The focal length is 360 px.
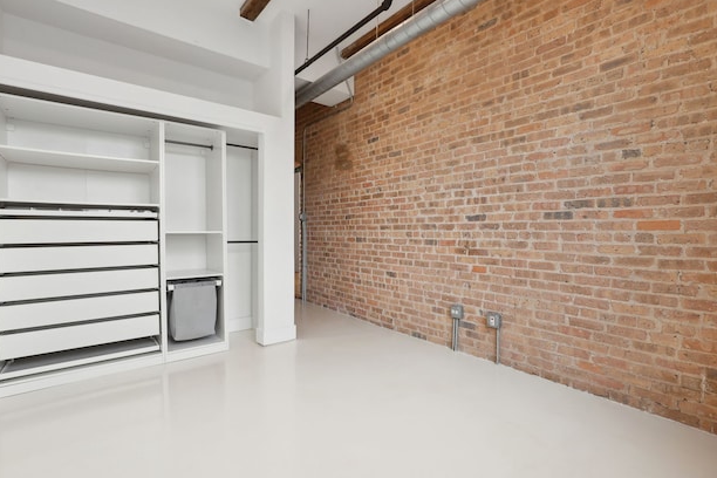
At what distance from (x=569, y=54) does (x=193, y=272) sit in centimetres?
398

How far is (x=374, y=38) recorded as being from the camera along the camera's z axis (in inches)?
170

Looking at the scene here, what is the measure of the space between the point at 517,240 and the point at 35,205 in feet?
13.8

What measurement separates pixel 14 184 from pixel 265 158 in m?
2.15

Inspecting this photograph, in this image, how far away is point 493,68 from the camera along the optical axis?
322cm

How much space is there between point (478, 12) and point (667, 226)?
2438 millimetres

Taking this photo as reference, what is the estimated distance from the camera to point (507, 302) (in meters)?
3.16

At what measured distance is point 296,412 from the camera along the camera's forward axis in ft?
7.91

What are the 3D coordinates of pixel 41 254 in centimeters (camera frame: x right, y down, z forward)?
(-243, 12, 276)

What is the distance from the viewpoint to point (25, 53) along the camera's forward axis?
10.5ft

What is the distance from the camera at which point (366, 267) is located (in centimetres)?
481

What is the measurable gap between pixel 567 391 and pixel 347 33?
159 inches

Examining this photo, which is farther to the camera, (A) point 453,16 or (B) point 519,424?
(A) point 453,16

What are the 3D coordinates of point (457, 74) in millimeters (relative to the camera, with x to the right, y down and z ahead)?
(977, -1624, 3531)

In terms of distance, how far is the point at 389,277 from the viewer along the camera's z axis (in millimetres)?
4448

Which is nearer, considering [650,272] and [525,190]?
[650,272]

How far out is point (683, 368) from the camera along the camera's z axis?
2.22m

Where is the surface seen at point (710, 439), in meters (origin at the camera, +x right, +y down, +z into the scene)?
(2.06, 1.18, 2.07)

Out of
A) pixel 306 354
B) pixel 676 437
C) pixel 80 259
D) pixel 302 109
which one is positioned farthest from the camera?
pixel 302 109

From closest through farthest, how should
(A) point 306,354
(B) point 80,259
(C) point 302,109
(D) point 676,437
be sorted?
(D) point 676,437 → (B) point 80,259 → (A) point 306,354 → (C) point 302,109

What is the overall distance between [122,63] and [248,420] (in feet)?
12.0

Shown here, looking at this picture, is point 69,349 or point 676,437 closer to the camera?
point 676,437

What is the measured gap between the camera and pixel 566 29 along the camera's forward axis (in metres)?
2.73
